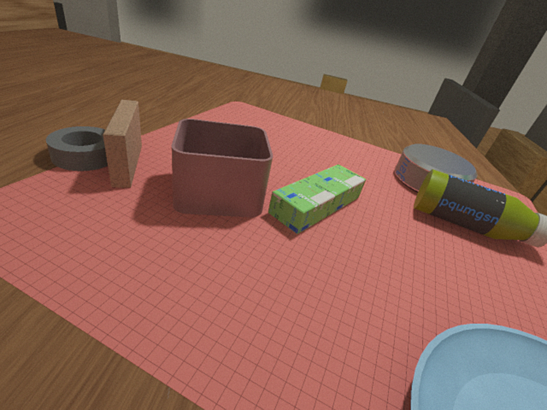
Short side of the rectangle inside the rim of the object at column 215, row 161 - 2.5 inches
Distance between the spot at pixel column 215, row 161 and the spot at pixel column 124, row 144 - 3.1 inches
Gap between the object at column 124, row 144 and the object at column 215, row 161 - 1.5 inches
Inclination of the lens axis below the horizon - 35°
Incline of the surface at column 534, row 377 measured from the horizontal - 20°
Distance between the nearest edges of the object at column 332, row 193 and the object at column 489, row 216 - 2.2 inches
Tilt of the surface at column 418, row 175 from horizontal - 90°
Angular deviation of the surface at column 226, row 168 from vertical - 0°
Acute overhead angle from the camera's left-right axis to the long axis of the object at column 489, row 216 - 26°
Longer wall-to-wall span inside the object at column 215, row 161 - 2.8 inches
